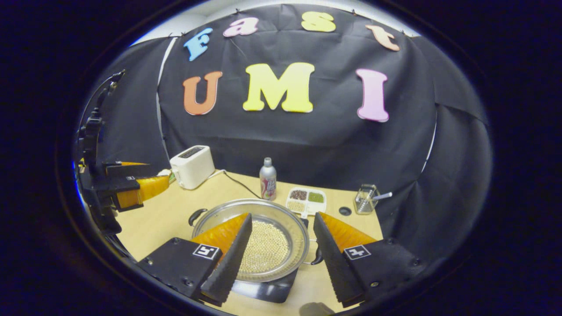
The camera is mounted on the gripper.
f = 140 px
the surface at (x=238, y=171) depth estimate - 830 mm.
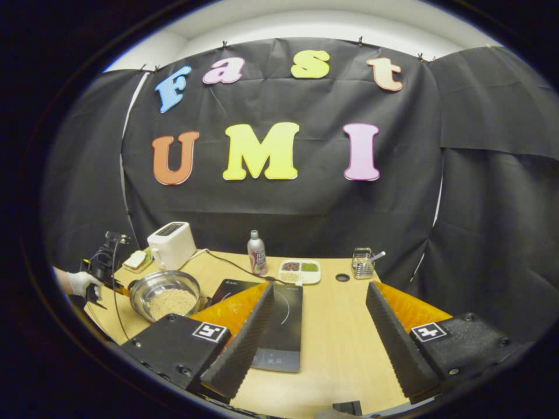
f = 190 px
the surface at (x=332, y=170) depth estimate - 767 mm.
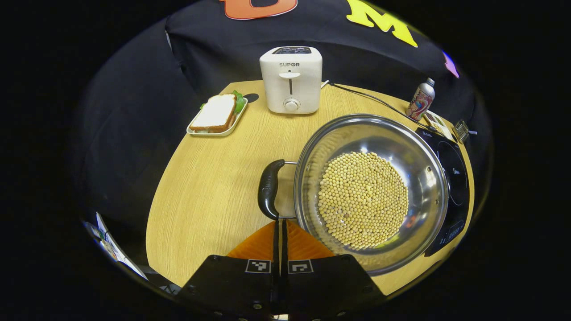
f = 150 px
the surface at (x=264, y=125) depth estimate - 294 mm.
